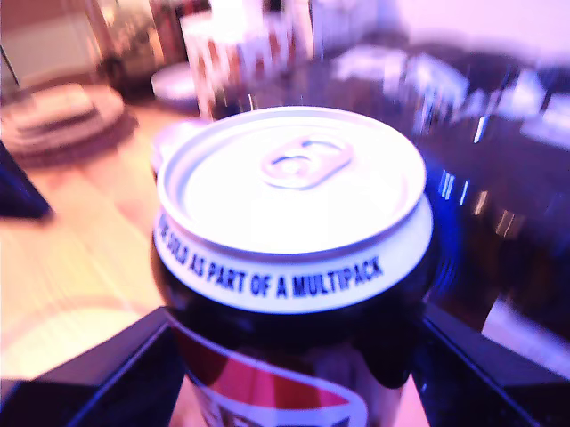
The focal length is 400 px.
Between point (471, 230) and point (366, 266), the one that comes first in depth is point (366, 266).
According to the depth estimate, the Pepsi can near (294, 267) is 7 cm from the camera.
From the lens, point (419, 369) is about 11 cm away.
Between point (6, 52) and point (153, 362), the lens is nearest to point (153, 362).
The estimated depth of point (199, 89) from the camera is 56 cm.
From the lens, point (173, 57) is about 72 cm away.
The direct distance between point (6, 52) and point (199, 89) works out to 37 cm.
